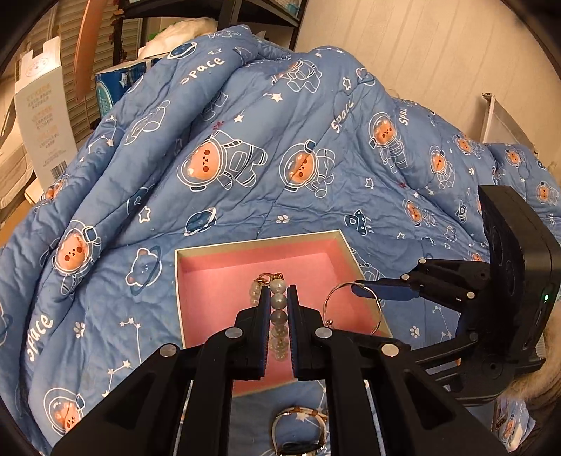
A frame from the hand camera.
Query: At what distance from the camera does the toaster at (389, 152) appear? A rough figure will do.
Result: Not in the image.
Query: Who's farther from the camera here, the spot at pixel (131, 292) or the blue astronaut-bear quilt at (263, 140)?
Result: The blue astronaut-bear quilt at (263, 140).
Query: depth from camera for the spot at pixel (198, 320)
A rough figure will do.
Result: 209 millimetres.
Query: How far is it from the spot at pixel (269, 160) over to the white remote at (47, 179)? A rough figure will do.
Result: Can't see any white remote.
